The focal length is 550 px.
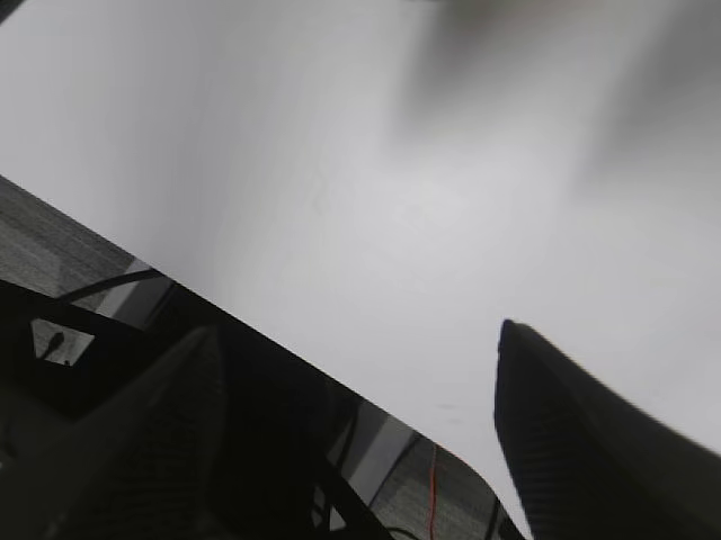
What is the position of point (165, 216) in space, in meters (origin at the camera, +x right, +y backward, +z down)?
(-0.102, -0.285, -0.017)

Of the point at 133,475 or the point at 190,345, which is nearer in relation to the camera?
the point at 133,475

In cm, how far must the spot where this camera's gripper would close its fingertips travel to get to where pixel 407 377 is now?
16.9

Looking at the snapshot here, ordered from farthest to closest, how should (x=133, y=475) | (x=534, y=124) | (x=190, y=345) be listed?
(x=534, y=124) → (x=190, y=345) → (x=133, y=475)

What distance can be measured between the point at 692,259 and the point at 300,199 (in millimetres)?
172

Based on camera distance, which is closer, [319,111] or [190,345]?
[190,345]

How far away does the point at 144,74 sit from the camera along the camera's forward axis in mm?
260

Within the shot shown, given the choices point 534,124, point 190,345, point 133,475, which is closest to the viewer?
point 133,475

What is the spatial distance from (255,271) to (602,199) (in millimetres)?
165

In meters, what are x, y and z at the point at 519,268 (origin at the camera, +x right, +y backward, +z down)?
(0.070, -0.249, 0.008)

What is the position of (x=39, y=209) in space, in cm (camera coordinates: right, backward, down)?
(-66.3, -114.5, -8.2)

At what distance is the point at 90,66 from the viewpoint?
0.26m

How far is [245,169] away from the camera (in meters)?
0.27

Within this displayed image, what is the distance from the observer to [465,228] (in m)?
0.25

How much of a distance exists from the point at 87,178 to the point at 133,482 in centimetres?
24.8

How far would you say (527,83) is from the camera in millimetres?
223

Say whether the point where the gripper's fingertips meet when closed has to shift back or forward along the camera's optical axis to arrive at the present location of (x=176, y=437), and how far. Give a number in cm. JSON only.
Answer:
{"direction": "back", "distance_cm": 2.8}

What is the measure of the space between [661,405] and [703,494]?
0.23 meters

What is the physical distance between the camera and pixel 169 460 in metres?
0.09

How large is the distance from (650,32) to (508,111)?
5.7 cm

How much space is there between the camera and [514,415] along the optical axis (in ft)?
0.35

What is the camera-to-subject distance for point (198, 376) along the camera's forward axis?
0.10m

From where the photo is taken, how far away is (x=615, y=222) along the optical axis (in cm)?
23.2

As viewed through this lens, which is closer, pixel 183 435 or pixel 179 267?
pixel 183 435

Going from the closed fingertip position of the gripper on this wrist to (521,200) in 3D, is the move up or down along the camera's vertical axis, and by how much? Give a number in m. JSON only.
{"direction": "up", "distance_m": 0.046}

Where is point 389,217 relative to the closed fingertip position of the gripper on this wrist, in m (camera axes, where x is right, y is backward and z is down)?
(0.013, -0.133, -0.040)

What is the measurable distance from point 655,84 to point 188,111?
200 mm
